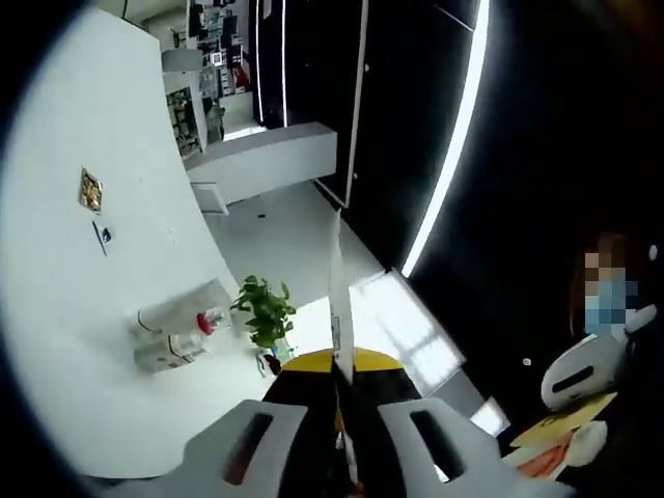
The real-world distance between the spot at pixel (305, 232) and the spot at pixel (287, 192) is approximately 1.12m.
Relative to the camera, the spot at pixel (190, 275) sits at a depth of 0.62m.
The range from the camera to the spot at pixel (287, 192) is 4.08m.
